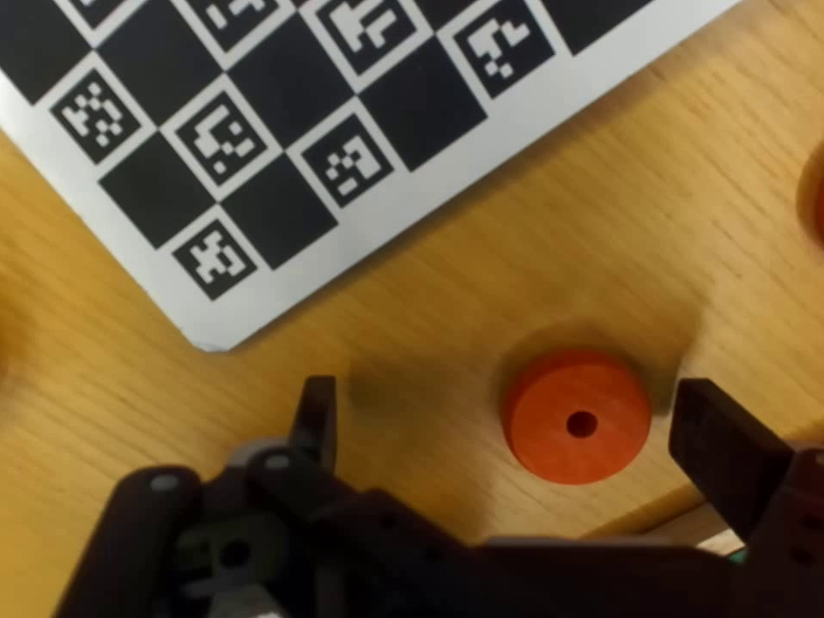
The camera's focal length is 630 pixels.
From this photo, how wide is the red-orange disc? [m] 0.038
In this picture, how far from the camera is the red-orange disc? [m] 0.163
